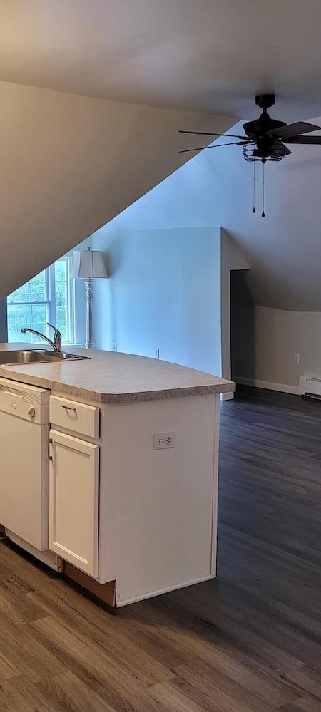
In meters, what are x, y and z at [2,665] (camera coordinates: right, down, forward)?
(-0.54, 1.07, 2.55)

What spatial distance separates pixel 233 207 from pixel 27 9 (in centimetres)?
456

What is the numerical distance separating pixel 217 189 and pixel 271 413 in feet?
7.20

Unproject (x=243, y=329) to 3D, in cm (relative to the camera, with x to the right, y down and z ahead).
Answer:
(99, -31, 866)

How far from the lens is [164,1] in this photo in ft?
8.45

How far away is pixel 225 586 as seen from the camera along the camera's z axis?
319 cm

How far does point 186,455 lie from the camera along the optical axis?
307 centimetres

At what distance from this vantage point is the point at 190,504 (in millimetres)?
3112

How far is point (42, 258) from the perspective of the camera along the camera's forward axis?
5.08 metres

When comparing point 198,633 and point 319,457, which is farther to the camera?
point 319,457

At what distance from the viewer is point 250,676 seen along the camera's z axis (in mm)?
2506

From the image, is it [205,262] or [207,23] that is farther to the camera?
[205,262]

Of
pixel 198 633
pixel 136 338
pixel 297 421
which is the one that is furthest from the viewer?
pixel 136 338

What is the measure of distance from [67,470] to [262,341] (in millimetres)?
5574

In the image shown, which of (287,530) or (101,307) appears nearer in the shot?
(287,530)

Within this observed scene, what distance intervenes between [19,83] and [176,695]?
2.86 m

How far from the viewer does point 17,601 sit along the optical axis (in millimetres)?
3035

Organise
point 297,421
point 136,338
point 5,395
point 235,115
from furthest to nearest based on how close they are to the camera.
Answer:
point 136,338
point 297,421
point 235,115
point 5,395

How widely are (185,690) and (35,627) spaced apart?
692 mm

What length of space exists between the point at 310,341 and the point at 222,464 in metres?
2.99

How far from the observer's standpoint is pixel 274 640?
2742 millimetres

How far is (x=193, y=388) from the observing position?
9.84 ft

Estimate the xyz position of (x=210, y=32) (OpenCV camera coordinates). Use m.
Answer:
(0.20, -1.31, 2.92)
